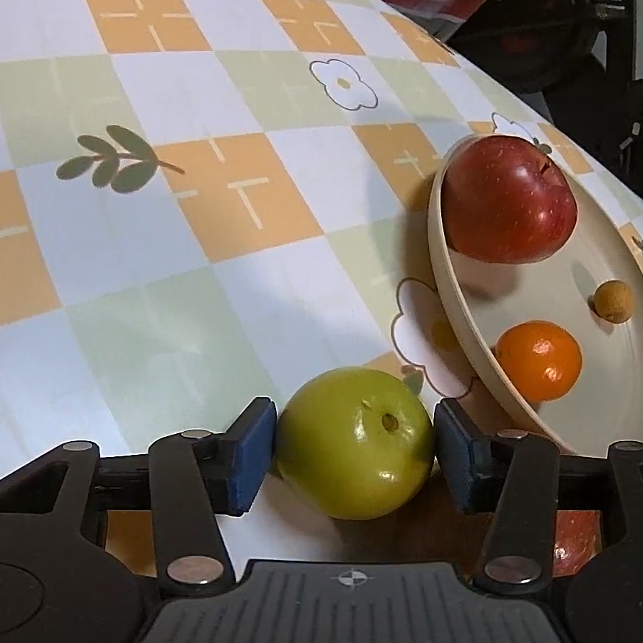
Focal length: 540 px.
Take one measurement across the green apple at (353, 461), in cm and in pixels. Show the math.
Real size ≈ 4.4 cm
Edge pixels: (353, 366), (353, 520)
Apparent size = 520 − 366 = 154 px
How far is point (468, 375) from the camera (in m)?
0.235
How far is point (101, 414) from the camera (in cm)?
14.4
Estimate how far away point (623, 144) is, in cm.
108.1
